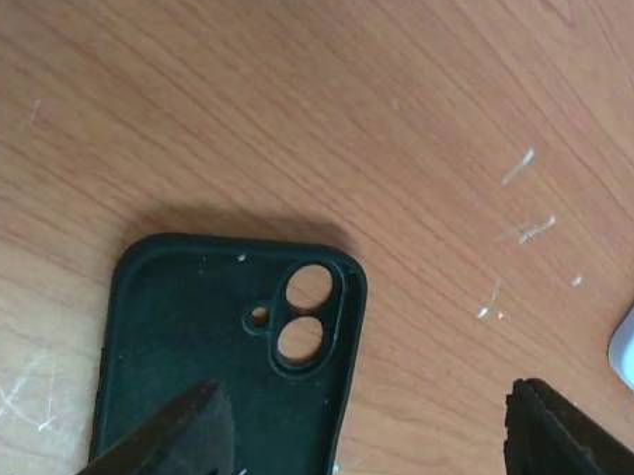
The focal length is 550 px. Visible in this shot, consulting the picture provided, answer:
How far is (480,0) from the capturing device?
0.181m

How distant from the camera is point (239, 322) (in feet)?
0.555

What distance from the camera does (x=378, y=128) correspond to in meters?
0.177

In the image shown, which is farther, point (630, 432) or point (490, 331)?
point (630, 432)

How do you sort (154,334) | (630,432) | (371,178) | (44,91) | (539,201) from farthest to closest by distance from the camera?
1. (630,432)
2. (539,201)
3. (371,178)
4. (154,334)
5. (44,91)

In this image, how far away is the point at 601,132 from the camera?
22.1 cm

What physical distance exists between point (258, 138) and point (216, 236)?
0.102 ft

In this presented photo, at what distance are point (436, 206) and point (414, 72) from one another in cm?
4.8

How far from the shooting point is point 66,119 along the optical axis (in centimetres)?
14.0

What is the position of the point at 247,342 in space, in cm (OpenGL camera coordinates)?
(-2.1, -3.2, -17.2)

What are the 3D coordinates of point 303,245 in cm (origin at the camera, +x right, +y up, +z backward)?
(-0.4, -0.2, -17.0)

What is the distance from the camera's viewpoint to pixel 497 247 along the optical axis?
8.30 inches

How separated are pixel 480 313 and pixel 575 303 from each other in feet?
0.185

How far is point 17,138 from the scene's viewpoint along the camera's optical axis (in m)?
0.137

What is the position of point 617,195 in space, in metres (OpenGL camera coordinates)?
(0.135, 0.019, -0.234)

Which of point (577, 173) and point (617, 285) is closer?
point (577, 173)

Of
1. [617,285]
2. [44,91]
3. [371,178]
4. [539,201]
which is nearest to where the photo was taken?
[44,91]

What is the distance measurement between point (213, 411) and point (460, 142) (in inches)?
5.44

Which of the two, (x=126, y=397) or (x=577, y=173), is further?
(x=577, y=173)

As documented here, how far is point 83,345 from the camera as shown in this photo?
0.511 feet

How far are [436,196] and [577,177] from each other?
0.073m

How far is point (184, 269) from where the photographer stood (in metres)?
0.157

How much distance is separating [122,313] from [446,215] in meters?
0.112
